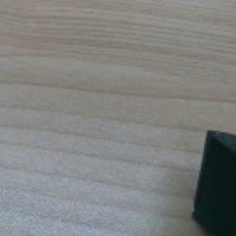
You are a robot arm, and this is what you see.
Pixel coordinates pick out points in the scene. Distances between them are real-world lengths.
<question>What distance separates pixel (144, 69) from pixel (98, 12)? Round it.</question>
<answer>It's about 3 cm.</answer>
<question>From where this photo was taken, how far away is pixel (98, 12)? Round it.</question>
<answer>Pixel (98, 12) sits about 14 cm away.</answer>
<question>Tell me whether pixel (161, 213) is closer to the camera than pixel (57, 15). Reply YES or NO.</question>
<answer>YES.</answer>
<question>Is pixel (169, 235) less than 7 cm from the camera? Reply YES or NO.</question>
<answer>NO.</answer>
